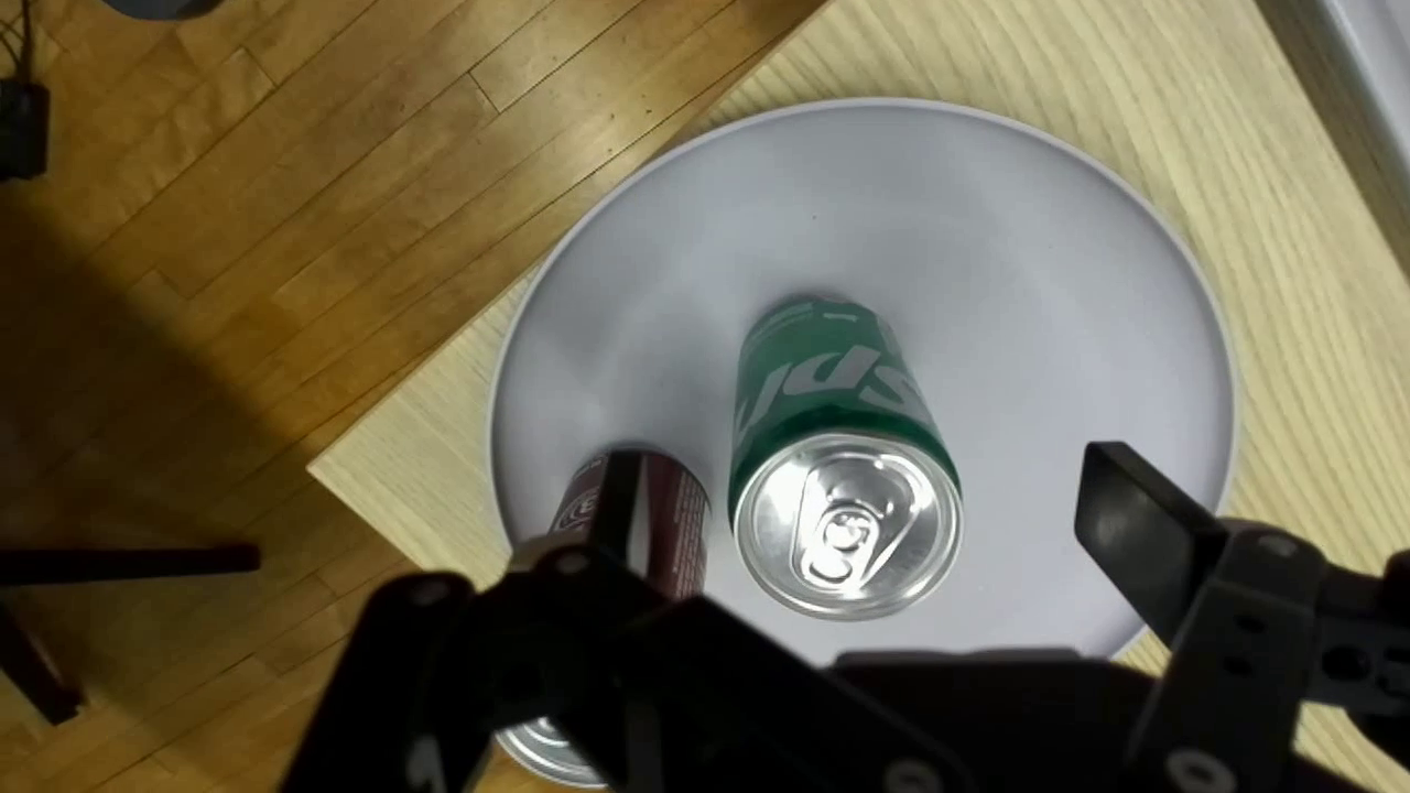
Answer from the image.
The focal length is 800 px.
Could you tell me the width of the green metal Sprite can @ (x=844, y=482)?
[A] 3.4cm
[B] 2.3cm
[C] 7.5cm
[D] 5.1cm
D

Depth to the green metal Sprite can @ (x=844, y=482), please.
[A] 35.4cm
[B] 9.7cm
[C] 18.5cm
C

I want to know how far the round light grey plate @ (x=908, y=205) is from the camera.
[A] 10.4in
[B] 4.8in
A

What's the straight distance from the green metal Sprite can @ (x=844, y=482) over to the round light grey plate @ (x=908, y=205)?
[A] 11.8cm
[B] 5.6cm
A

